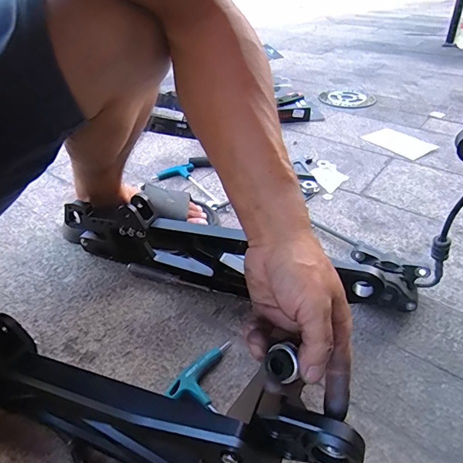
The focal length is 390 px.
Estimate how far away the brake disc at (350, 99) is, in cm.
122.3
